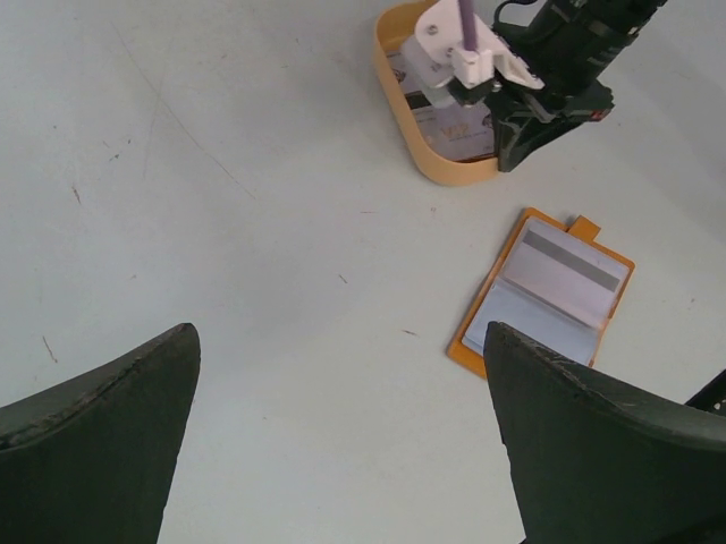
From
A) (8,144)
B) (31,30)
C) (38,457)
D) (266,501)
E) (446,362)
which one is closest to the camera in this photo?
(38,457)

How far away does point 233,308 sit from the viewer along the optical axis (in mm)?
396

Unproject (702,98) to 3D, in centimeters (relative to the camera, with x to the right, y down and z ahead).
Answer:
(34.5, -17.7, 50.4)

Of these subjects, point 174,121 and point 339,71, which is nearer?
point 174,121

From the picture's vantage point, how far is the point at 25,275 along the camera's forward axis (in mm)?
395

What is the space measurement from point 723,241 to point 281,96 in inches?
16.90

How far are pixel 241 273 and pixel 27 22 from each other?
36.8 cm

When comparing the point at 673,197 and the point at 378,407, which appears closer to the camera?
the point at 378,407

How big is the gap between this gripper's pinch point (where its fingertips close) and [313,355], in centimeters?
24.5

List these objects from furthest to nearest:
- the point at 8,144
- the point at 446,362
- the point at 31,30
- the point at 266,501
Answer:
the point at 31,30 > the point at 8,144 > the point at 446,362 > the point at 266,501

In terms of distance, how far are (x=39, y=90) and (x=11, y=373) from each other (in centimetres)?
27.7

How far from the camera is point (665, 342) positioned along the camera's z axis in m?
0.41

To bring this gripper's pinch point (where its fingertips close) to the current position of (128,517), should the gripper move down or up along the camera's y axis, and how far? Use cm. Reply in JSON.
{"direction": "down", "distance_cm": 3.3}

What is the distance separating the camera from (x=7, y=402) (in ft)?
1.18

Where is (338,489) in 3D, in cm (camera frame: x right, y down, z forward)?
(-1.8, 15.9, 35.4)

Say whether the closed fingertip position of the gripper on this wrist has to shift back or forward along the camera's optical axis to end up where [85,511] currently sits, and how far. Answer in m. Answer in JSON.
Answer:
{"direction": "back", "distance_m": 0.067}

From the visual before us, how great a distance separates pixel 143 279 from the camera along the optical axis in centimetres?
40.0

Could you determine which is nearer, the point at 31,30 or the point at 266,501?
the point at 266,501

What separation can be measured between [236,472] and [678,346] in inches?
14.52

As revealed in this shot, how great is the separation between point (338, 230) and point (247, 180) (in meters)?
0.10

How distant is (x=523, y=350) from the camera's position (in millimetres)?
119

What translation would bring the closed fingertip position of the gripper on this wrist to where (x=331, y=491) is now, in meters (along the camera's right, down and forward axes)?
(-0.016, 0.142, 0.204)

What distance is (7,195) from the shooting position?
0.42 metres

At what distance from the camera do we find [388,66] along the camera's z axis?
1.436ft

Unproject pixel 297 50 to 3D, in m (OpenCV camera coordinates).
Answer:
(-0.067, -0.227, 0.496)

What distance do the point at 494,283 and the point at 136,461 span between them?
348 mm

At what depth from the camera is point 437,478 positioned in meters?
0.36
